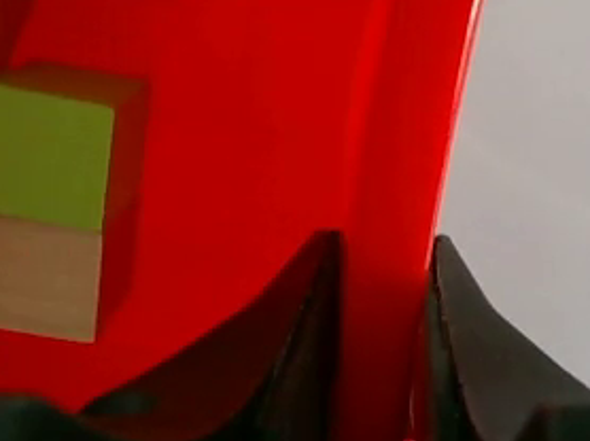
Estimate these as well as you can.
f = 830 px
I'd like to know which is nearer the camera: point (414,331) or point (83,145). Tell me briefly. Point (414,331) is in front.
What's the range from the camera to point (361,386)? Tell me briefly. It's about 11.5 centimetres away.
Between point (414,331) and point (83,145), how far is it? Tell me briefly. approx 8.6 centimetres
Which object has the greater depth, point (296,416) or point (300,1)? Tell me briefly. I'd go with point (300,1).
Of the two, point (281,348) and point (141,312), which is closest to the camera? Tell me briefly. That would be point (281,348).
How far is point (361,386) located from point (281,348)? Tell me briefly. Estimated: 2.7 centimetres.
